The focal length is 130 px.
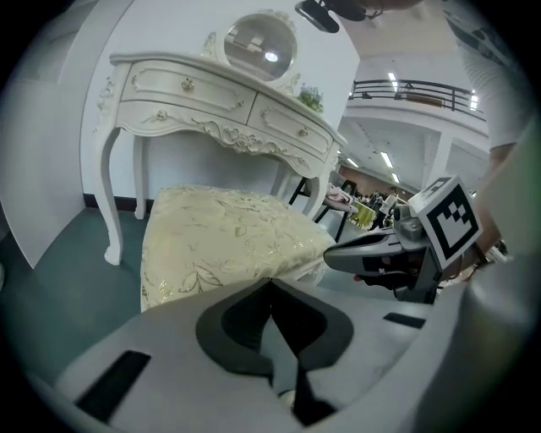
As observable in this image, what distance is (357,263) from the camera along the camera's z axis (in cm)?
12.1

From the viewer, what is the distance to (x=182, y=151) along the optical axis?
0.61 metres

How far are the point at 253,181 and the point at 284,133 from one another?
544mm

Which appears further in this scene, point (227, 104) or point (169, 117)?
point (227, 104)

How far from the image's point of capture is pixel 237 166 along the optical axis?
80.8 cm

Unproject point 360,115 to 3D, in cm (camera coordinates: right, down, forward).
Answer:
(207.3, -231.6, 207.9)

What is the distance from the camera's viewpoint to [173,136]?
0.54m

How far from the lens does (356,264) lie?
12.2cm

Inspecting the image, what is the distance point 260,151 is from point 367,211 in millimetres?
3008

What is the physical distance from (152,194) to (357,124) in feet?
13.81

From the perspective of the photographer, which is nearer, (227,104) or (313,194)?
(227,104)

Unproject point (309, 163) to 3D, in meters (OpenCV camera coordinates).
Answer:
(0.167, -0.221, 0.494)

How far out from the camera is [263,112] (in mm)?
346

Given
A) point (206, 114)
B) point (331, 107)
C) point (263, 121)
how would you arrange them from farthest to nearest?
point (331, 107) > point (263, 121) > point (206, 114)

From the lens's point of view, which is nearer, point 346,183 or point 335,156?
point 335,156

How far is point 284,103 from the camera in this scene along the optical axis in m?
0.34

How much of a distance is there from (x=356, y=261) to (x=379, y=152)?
522.5 cm

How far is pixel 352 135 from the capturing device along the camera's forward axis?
318.9 cm

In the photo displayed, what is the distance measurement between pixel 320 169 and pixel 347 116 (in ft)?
10.74

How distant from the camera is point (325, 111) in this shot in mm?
807

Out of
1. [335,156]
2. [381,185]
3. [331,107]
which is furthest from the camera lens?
[381,185]

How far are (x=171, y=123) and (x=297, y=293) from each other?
1.465 feet

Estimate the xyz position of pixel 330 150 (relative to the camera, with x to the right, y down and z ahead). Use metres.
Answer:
(0.282, -0.311, 0.522)
